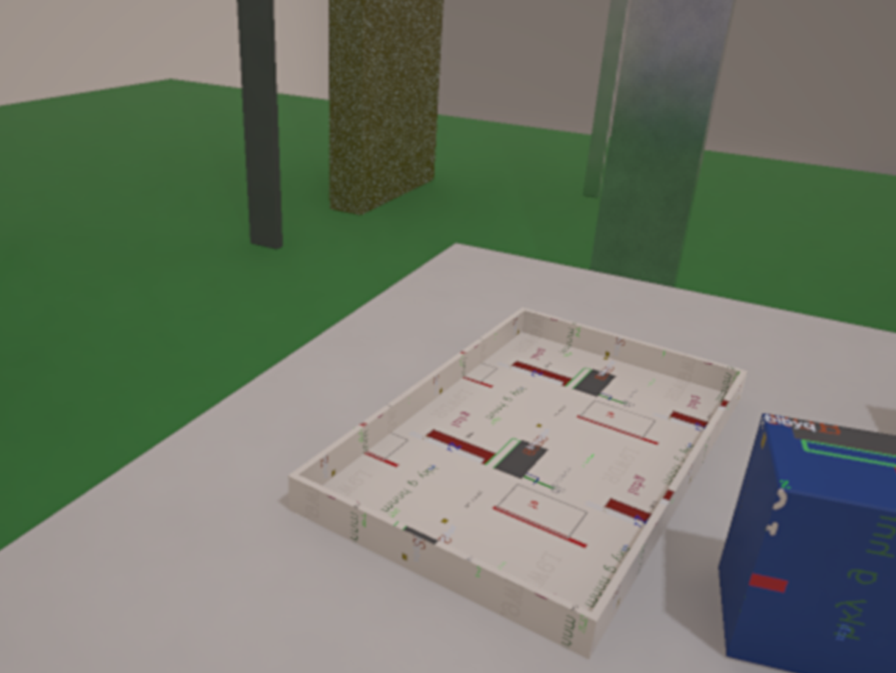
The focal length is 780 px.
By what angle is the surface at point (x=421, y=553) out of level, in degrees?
90

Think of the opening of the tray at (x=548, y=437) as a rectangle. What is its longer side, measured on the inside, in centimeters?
23.9

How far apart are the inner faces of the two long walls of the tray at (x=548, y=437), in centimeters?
14.5

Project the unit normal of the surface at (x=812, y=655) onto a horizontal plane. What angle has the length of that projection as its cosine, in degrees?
0

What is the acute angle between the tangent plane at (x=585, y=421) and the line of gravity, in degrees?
90

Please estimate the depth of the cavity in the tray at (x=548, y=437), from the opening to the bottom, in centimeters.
1.7

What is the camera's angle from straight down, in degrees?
64

